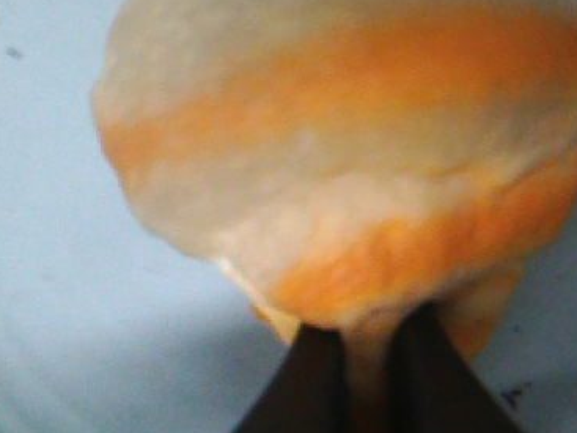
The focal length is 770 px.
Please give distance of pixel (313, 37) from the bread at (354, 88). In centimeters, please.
Approximately 0.9 cm.
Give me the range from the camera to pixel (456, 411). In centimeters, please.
Approximately 8.3 cm.
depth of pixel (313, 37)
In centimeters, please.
Approximately 10.3 cm.
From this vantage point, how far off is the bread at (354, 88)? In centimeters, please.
Approximately 10.1 cm.
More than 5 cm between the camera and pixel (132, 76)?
Yes.
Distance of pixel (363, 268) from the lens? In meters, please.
Approximately 0.103 m.
